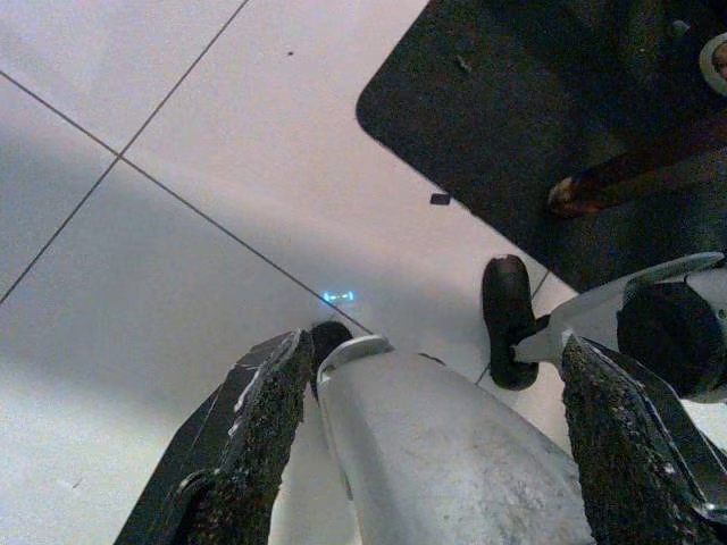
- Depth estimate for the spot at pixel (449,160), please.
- 68.2 cm
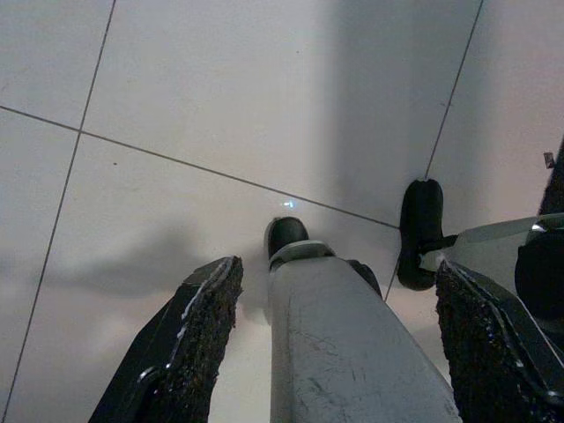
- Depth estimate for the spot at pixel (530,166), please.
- 64.2 cm
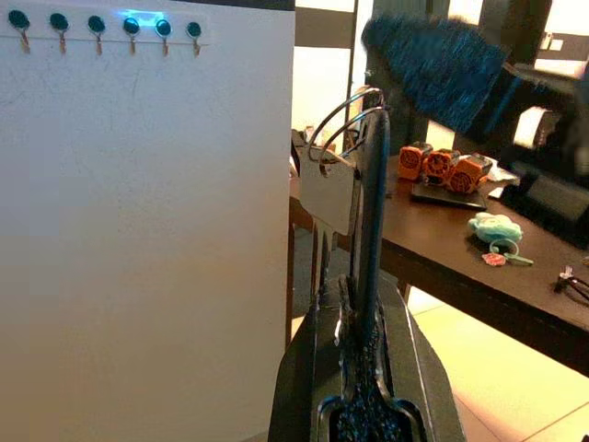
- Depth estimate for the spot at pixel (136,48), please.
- 51.7 cm
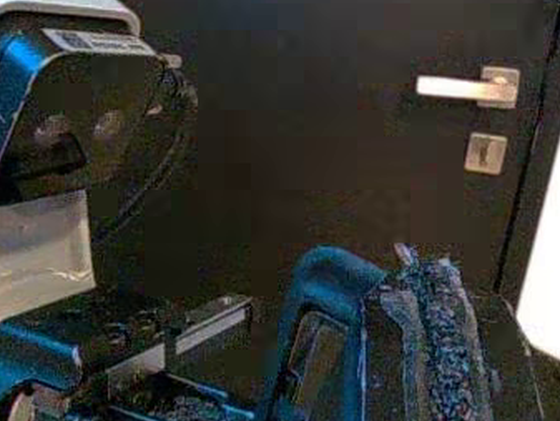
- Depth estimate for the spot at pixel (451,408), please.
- 7.4 cm
